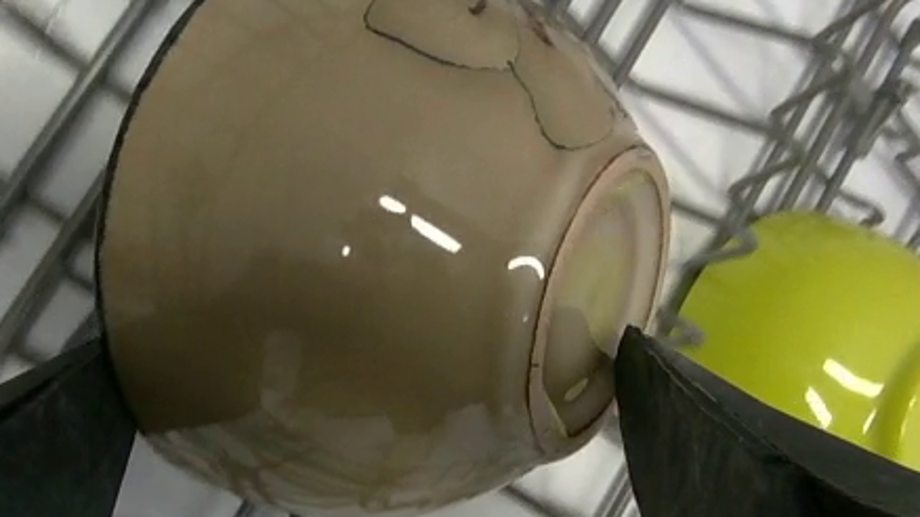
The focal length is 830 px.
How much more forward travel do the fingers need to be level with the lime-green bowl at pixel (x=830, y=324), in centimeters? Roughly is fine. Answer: 5 cm
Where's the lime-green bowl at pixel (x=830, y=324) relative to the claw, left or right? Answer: right
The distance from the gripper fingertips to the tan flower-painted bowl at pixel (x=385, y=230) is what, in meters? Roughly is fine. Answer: 0.04 m
